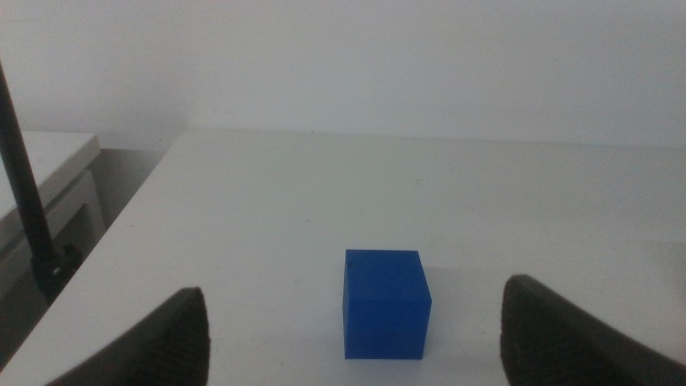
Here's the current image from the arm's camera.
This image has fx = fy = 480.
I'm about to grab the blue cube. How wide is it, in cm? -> 5.3 centimetres
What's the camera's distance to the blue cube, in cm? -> 28.6 centimetres
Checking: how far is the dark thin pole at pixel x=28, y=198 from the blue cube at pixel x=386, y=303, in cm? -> 34.5 centimetres
